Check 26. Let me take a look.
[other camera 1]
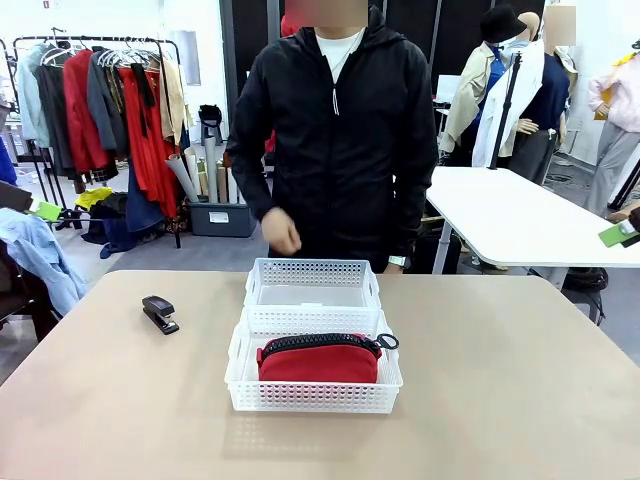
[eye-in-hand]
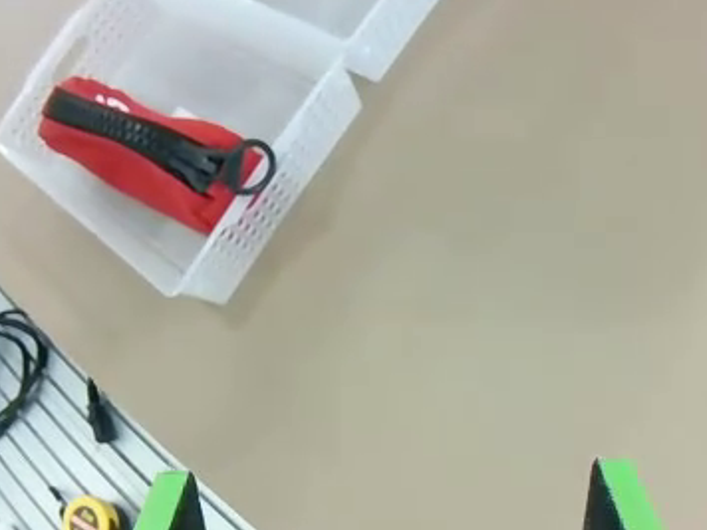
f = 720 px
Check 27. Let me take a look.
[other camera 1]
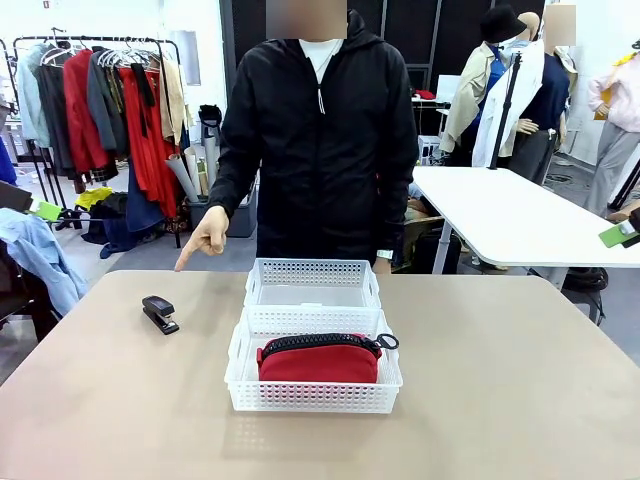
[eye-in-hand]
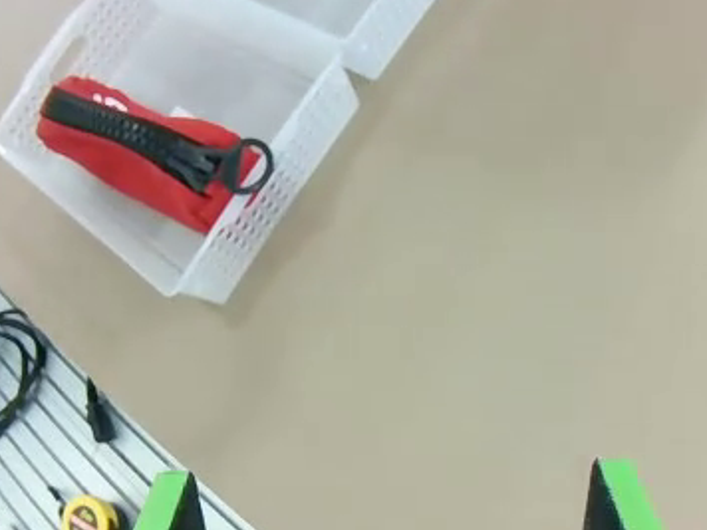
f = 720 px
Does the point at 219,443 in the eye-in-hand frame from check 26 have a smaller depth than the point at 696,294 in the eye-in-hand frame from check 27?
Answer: no
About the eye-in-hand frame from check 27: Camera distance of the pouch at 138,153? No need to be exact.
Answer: 50 cm
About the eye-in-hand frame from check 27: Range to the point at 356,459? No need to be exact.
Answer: 48 cm
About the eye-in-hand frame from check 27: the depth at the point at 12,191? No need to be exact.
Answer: 68 cm
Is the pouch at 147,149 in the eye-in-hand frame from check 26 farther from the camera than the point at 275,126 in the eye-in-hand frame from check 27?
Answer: no
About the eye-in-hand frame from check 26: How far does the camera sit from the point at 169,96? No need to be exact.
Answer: 64 cm
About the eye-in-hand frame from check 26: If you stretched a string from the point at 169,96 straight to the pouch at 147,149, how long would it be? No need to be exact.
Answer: 16 cm
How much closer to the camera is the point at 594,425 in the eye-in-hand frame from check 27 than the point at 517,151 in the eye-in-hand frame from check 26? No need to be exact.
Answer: 7 cm
